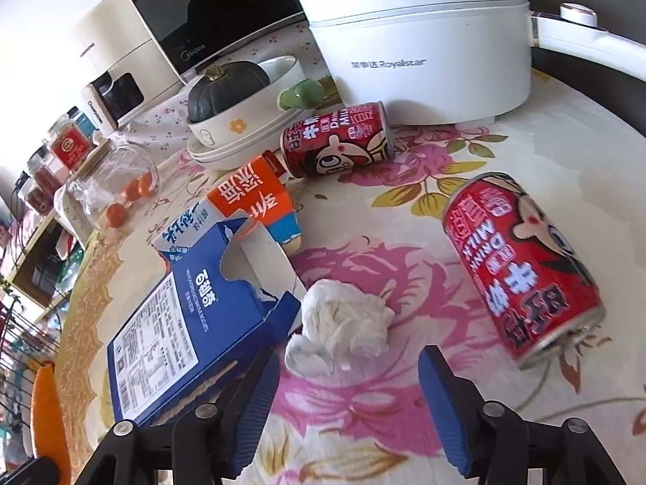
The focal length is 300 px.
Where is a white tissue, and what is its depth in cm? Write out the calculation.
Position in the image: (347, 323)
Endpoints: (302, 322), (382, 349)
Size in pixels = sqrt((382 - 302)^2 + (349 - 322)^2) = 84 px
Real size ≈ 3.9 cm
Depth = focal length * real size / size in pixels = 300 * 3.9 / 84 = 13.9 cm
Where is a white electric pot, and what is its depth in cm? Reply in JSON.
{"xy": [425, 25], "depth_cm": 15.4}
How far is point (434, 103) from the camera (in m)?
0.213
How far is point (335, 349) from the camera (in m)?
0.128
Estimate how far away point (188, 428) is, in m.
0.065
